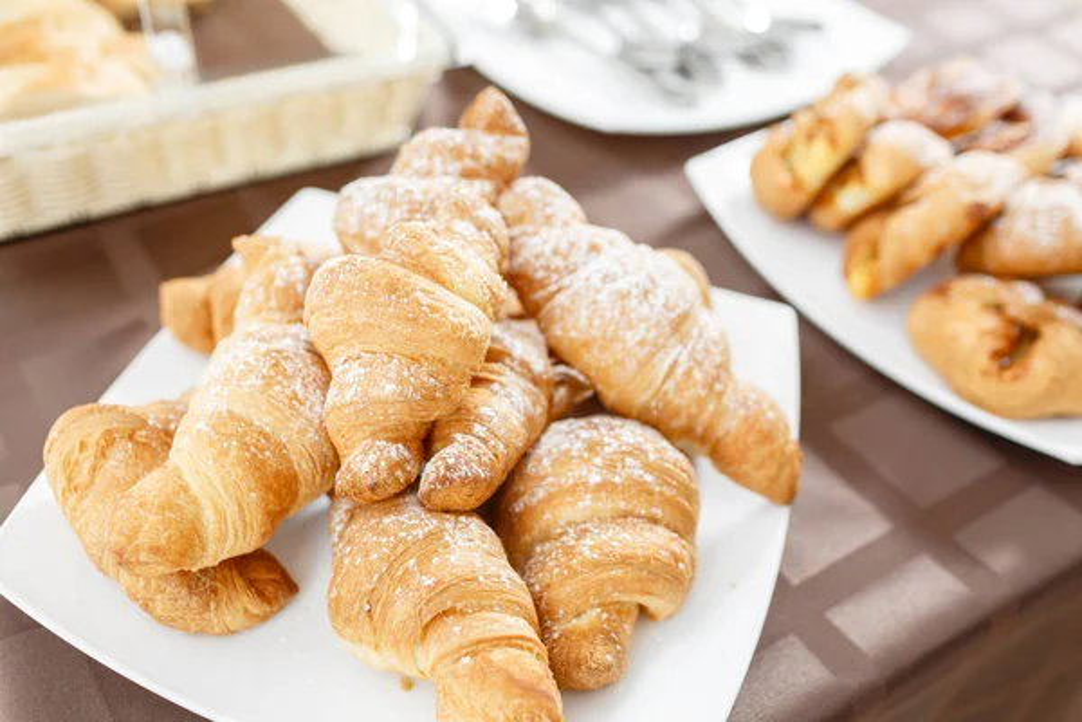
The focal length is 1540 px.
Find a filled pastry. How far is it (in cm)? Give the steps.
Position in the image: (644, 338)
Edge pixels: (504, 194), (796, 490)
Apparent size = √((796 − 504)² + (490 − 194)²) = 416 px
Actual size ≈ 13.6 cm
Distance = focal length × actual size ÷ apparent size = 1540 × 13.6 ÷ 416 = 50.3 cm
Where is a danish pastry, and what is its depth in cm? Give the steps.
Position in the image: (927, 221)
Edge pixels: (846, 280), (1012, 159)
Apparent size = √((1012 − 846)² + (280 − 159)²) = 205 px
Actual size ≈ 8.1 cm
Distance = focal length × actual size ÷ apparent size = 1540 × 8.1 ÷ 205 = 60.8 cm
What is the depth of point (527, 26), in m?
0.762
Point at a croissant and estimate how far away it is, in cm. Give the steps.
Position in the image: (237, 439)
Edge pixels: (165, 573), (309, 262)
Apparent size = √((309 − 165)² + (573 − 262)²) = 343 px
Actual size ≈ 10.1 cm
Distance = focal length × actual size ÷ apparent size = 1540 × 10.1 ÷ 343 = 45.3 cm
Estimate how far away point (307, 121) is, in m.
0.647
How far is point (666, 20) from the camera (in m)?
0.786
